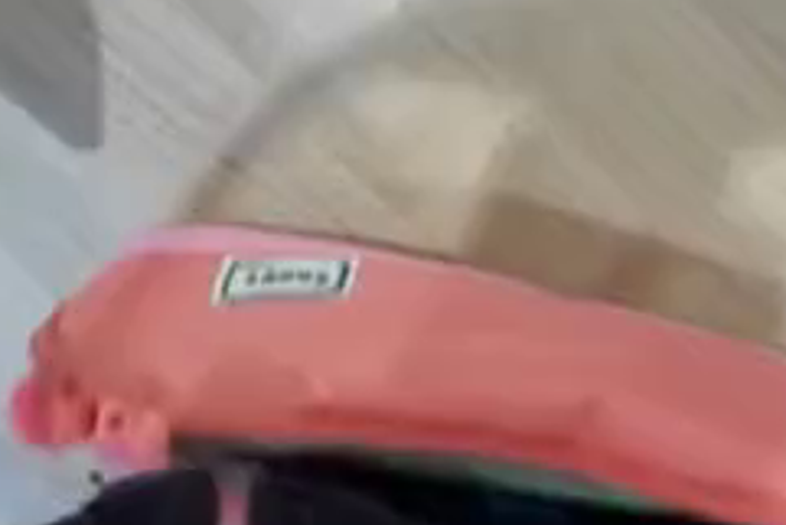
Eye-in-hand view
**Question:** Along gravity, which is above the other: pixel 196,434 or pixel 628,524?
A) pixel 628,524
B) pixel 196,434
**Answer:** B

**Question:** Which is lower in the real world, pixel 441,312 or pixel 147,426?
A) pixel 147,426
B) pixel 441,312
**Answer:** B

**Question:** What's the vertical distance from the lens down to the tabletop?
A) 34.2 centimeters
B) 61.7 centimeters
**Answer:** A

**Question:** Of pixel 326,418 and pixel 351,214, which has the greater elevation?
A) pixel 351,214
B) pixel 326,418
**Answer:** B

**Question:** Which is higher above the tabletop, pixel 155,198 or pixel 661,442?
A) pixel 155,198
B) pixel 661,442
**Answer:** B

